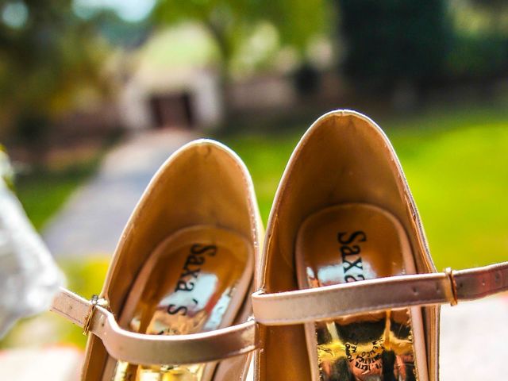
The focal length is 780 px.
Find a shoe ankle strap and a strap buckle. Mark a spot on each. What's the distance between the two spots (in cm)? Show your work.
Shoe ankle strap: pixel (154, 343), depth ≈ 27.5 cm
Strap buckle: pixel (92, 309), depth ≈ 28.5 cm
Difference in the image plane ≈ 2.6 cm
Depth difference = 28.5 − 27.5 = 1.0 cm
Distance = √(difference in the image plane² + depth difference²) = √(2.6² + 1.0²) = 2.8 cm
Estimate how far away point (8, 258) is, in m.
0.32
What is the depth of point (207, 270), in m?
0.30
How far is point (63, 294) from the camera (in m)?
0.29
